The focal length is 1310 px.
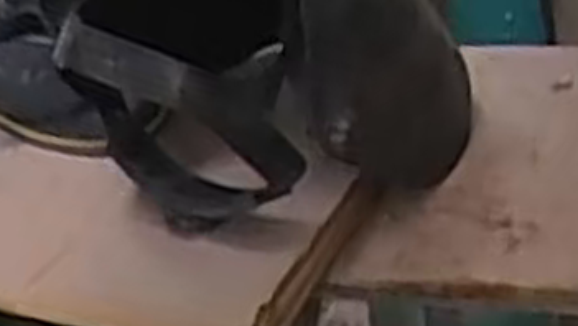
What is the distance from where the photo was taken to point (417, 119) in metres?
0.831

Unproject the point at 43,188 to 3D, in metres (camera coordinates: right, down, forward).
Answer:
(-0.163, 0.017, 0.891)

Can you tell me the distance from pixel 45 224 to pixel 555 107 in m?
0.362

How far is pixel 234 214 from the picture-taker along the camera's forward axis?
0.810m

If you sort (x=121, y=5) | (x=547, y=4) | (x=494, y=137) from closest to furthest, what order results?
(x=121, y=5) → (x=494, y=137) → (x=547, y=4)

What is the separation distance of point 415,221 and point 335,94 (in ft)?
0.538

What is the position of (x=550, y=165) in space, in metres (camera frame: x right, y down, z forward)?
(0.177, 0.002, 0.879)

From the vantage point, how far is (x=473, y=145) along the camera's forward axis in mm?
897

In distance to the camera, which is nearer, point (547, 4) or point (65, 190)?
point (65, 190)

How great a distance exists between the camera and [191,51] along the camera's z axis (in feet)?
2.734

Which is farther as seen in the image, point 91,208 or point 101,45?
point 91,208

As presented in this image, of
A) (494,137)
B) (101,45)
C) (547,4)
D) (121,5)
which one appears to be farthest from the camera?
(547,4)

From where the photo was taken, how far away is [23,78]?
89.9 cm

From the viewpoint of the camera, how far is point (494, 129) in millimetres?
910

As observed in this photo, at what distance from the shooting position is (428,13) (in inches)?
31.52

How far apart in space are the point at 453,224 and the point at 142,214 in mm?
197

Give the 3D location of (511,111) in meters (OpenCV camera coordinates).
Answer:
(0.158, -0.037, 0.921)

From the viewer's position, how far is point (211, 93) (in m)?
0.697

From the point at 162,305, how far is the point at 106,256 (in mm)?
63

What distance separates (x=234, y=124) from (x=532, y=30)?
848 millimetres

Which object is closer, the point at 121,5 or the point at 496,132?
the point at 121,5

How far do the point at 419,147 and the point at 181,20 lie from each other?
6.81 inches

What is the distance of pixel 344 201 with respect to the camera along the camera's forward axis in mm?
778
